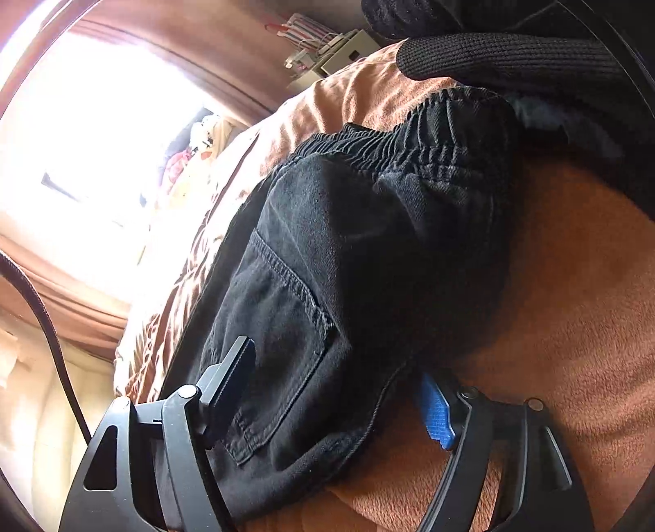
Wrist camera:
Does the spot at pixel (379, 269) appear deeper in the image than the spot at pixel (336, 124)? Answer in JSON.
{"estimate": false}

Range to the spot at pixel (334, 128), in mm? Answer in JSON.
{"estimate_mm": 279}

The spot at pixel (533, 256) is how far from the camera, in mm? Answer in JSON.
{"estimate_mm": 87}

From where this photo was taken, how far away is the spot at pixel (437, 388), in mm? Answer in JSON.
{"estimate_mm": 73}

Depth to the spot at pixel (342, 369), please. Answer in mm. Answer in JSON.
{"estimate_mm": 93}

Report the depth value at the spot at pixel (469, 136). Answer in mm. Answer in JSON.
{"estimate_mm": 82}

